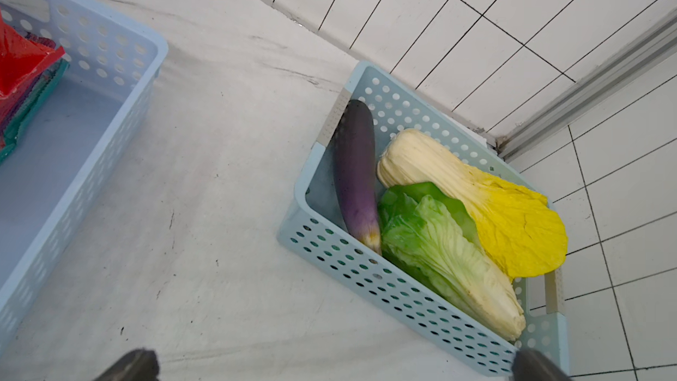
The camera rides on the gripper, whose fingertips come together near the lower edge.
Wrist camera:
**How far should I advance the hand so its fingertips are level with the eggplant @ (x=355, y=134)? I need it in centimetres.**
roughly 30.7 centimeters

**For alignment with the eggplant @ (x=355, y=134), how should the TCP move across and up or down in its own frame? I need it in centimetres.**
right 1.9 centimeters; down 6.6 centimeters

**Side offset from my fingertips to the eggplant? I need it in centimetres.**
right 1.9 centimeters

